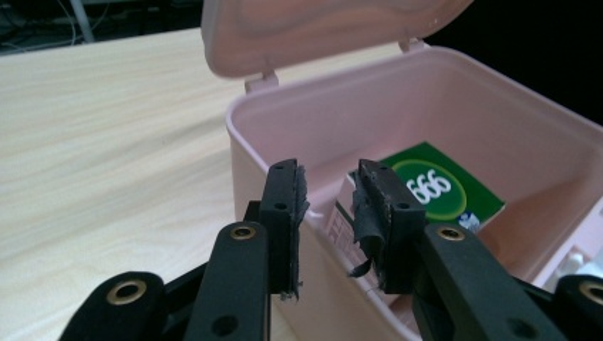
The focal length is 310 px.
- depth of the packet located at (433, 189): 21.0 cm.
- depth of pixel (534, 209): 24.7 cm.
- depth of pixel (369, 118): 26.8 cm.
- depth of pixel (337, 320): 14.1 cm.
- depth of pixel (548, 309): 6.2 cm.
